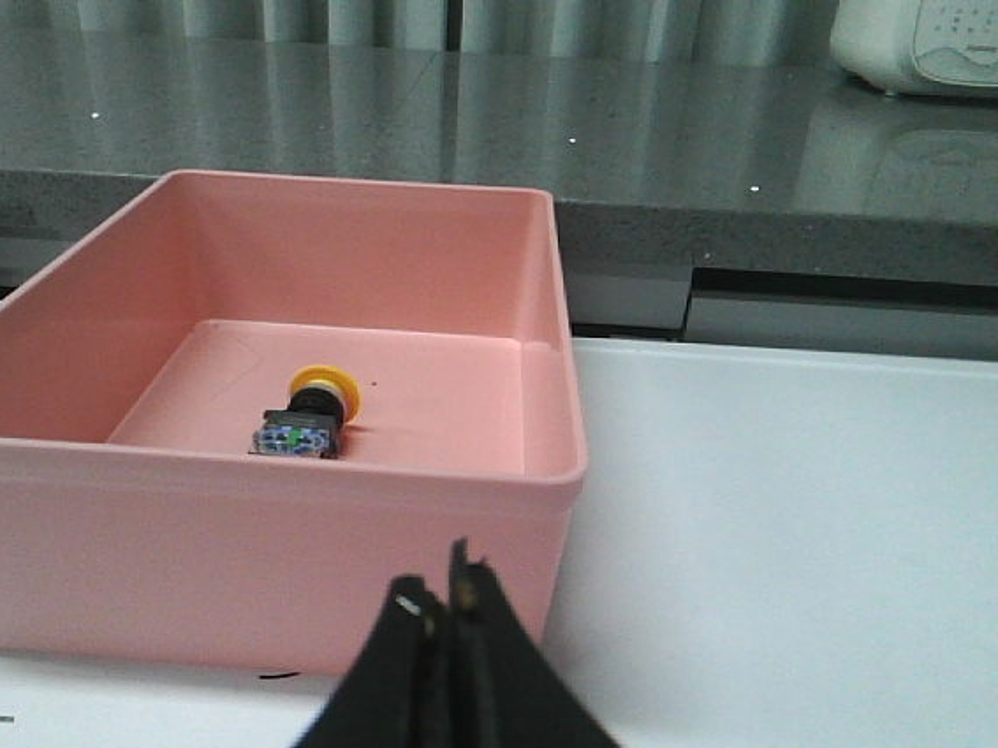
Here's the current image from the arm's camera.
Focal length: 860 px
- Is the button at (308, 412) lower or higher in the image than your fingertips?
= higher
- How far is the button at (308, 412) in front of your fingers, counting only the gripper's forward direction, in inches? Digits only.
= 12
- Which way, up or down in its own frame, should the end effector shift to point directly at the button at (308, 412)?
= down
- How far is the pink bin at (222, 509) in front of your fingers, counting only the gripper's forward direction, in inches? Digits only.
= 6
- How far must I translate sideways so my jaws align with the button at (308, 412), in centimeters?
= left by 7
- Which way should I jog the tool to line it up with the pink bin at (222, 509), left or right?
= left
